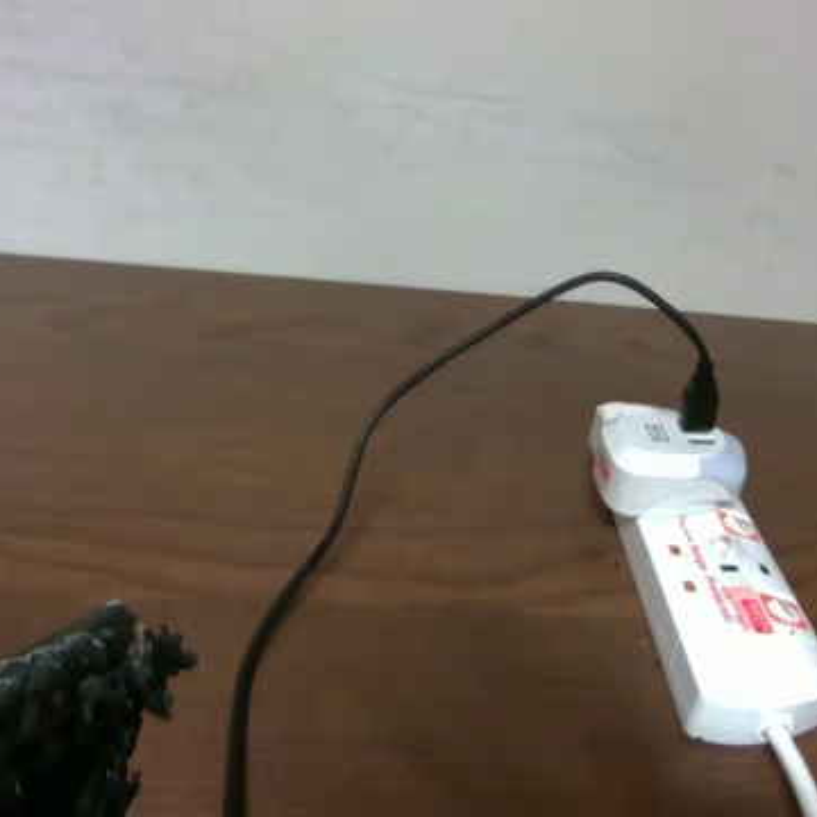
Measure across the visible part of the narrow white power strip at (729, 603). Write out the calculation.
True size ≈ 6.7 cm
Endpoints: (651, 632), (788, 583)
Apparent size = √((788 − 651)² + (632 − 583)²) = 145 px
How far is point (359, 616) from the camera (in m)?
0.311
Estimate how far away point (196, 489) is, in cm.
36.8
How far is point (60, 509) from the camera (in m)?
0.343
